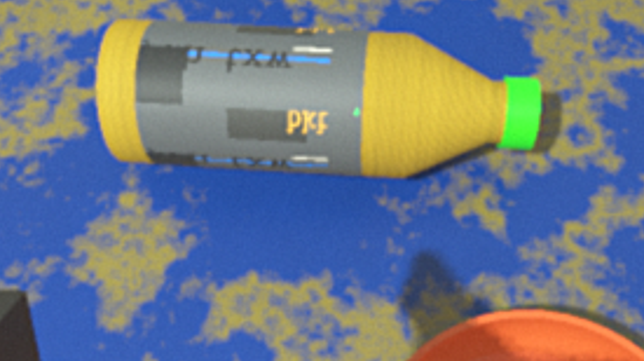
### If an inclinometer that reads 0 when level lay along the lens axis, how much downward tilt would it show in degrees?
61

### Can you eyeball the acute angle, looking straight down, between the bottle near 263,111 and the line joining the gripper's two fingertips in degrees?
3

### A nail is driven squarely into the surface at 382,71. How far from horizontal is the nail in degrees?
82

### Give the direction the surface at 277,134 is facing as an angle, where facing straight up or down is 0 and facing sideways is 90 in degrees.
61

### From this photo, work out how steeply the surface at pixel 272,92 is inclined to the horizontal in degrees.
29

